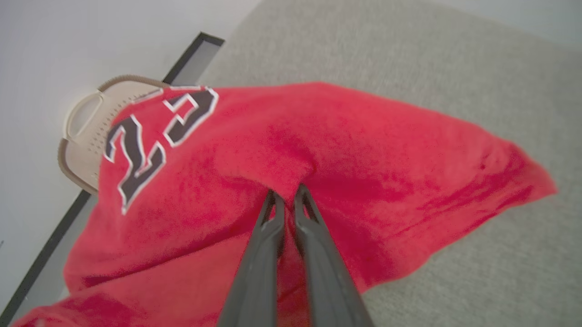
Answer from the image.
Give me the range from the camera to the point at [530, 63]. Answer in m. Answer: 0.193 m.
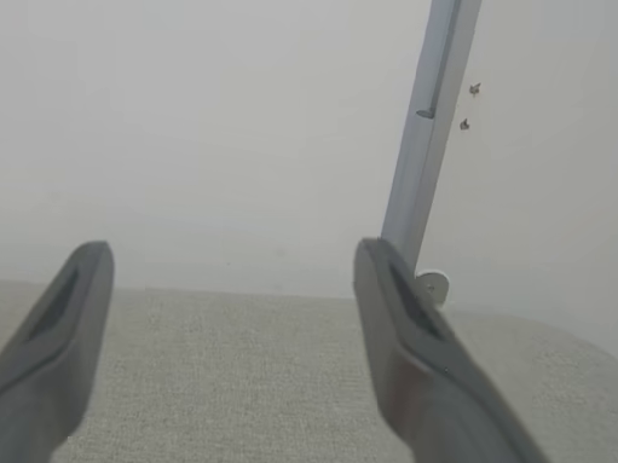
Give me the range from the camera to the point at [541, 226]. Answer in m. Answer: 0.739 m.
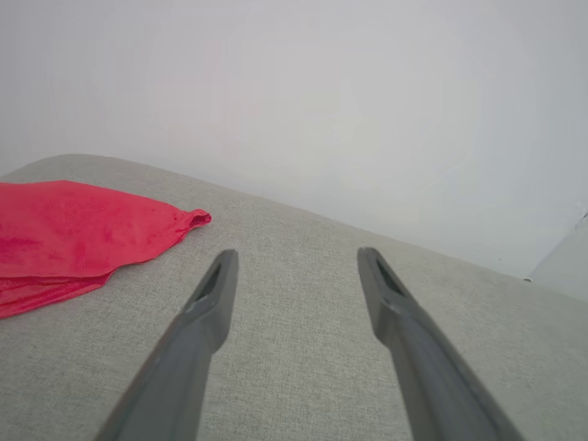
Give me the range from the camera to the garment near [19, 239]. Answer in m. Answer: 0.236 m.
